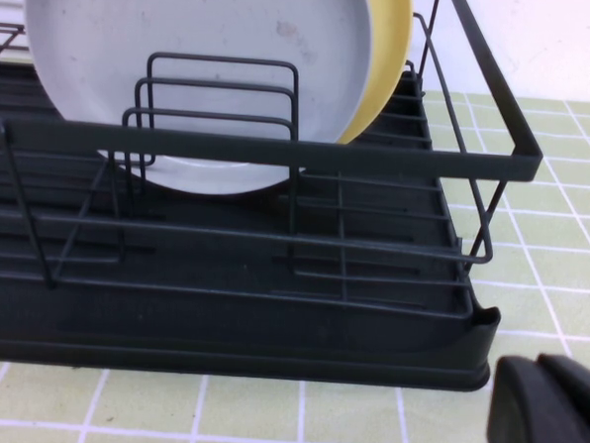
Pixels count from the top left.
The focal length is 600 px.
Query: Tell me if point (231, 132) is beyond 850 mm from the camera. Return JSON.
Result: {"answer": false}
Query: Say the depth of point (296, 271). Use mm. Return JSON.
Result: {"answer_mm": 334}
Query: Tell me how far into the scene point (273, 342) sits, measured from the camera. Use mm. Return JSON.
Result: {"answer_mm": 295}
